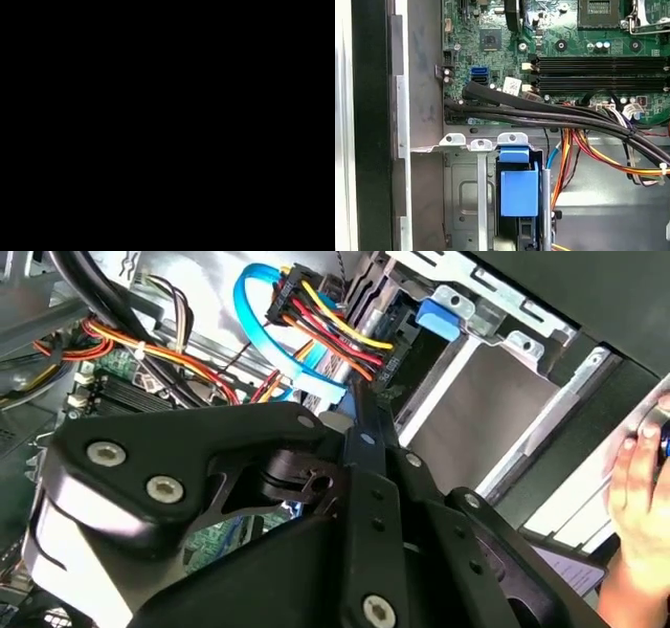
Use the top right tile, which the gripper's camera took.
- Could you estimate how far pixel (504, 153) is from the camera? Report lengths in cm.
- It's about 16.9 cm away.
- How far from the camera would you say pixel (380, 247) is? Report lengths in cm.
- That's 16.0 cm.
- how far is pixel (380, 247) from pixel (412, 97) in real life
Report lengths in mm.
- It's about 124 mm.
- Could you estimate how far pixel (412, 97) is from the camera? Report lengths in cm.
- It's roughly 24.9 cm from the lens.
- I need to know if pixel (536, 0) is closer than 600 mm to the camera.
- Yes
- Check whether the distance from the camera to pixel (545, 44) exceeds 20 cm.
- Yes
